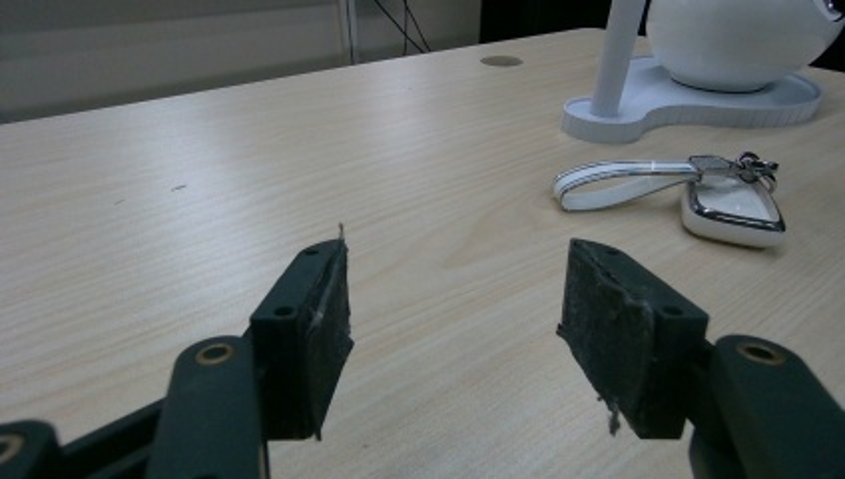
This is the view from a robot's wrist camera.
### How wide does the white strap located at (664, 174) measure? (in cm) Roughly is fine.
Around 2 cm across.

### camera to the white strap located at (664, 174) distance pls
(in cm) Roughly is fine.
It's 23 cm away.

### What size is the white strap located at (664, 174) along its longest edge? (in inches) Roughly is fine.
Looks like 3 in.

